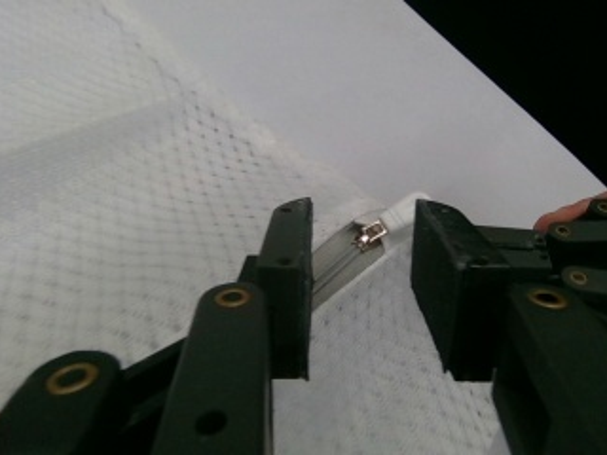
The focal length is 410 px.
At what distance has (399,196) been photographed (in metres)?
0.224

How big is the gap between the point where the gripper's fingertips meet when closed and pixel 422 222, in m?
0.018

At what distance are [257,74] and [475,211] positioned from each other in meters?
0.149

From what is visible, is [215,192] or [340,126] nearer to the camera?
[215,192]

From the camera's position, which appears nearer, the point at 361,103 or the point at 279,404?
the point at 279,404

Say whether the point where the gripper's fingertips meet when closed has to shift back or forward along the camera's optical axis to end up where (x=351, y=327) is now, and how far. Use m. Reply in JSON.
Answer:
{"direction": "forward", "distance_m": 0.057}

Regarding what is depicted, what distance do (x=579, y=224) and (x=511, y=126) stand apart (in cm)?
19.0

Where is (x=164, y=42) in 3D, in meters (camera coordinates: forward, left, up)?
(0.214, 0.071, 0.095)

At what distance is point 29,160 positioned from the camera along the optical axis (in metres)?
0.154

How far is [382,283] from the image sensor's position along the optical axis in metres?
0.181

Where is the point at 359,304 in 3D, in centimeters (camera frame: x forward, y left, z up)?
(17.3, -2.4, -3.3)

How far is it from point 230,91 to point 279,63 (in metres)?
0.046

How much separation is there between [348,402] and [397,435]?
2.3 centimetres

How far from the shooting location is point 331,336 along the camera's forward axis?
0.162m

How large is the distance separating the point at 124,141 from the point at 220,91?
60 millimetres

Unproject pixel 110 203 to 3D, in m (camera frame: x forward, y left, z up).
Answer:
(0.157, 0.072, 0.009)

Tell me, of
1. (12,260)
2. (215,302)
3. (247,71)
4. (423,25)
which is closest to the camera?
(215,302)

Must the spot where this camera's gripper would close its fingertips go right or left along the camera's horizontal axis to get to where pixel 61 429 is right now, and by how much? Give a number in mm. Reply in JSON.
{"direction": "left", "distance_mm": 45}

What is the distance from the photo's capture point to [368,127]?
0.801 feet

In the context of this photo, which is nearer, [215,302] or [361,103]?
[215,302]

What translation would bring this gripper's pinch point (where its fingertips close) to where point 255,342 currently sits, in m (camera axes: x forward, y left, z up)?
(-0.048, 0.022, -0.015)

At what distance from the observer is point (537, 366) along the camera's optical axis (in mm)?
60

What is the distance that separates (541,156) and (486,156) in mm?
65

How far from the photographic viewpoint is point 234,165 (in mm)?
189

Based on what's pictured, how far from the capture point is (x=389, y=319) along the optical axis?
175 mm

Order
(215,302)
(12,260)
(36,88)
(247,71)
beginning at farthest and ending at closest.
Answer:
(247,71)
(36,88)
(12,260)
(215,302)

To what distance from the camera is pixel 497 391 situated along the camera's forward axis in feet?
0.242
